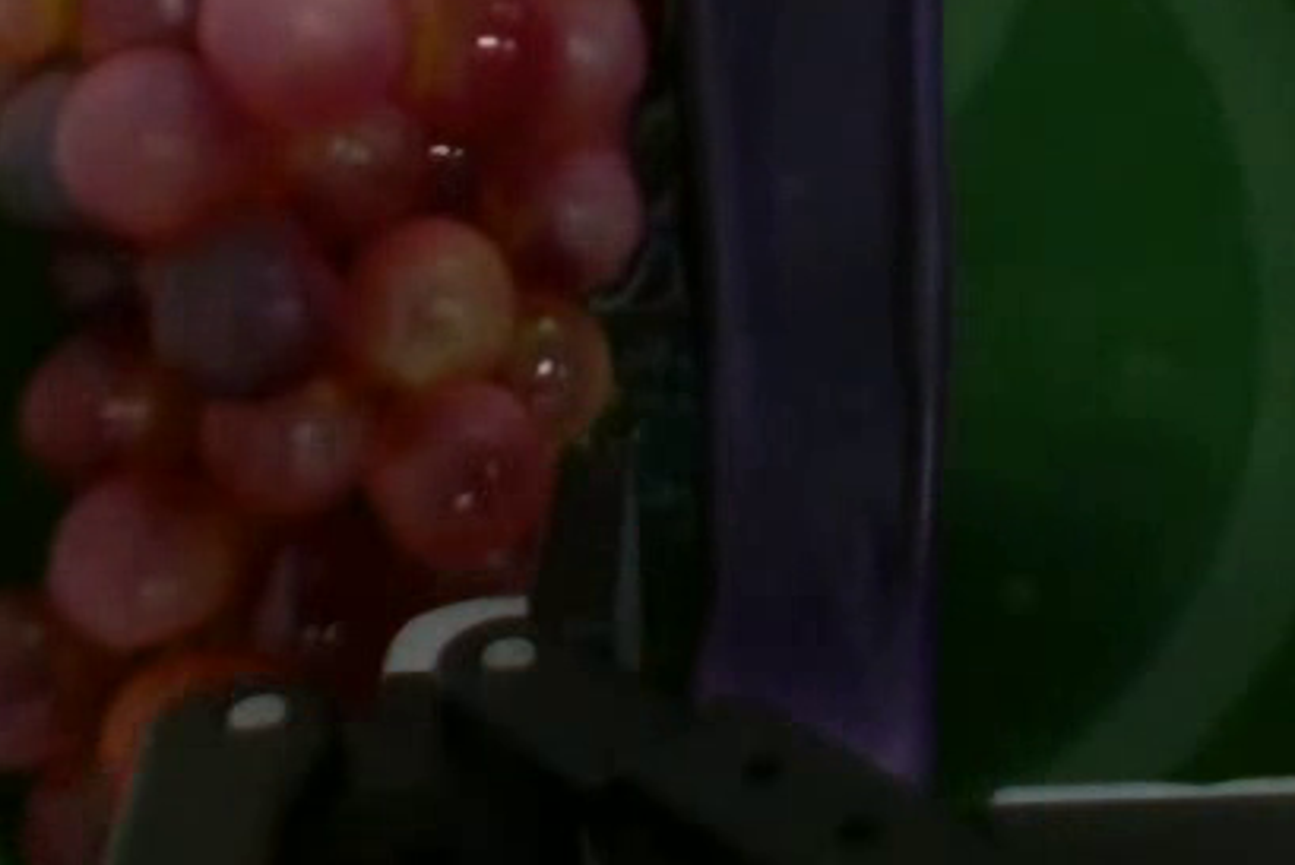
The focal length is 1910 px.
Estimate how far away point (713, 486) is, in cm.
22.6
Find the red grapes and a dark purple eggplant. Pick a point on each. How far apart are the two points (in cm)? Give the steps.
Red grapes: at (315, 201), depth ~ 21.0 cm
Dark purple eggplant: at (808, 188), depth ~ 23.1 cm
Difference across the image ~ 5.5 cm
Depth difference = 23.1 - 21.0 = 2.1 cm
Total distance = sqrt(difference across the image**2 + depth difference**2) = sqrt(5.5**2 + 2.1**2) = 5.9 cm
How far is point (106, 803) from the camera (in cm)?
21.5
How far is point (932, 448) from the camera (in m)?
0.225
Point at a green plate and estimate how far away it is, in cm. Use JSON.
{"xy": [1249, 299], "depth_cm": 25.4}
